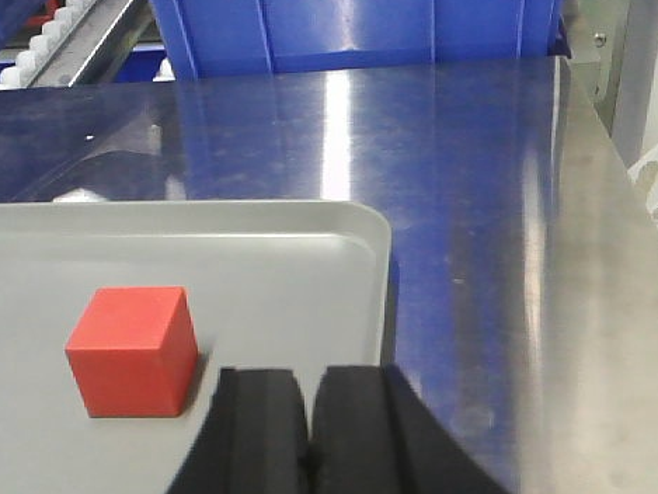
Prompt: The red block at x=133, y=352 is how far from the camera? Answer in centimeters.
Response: 24.6

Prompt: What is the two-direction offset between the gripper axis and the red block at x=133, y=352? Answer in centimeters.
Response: left 6.1, down 6.0

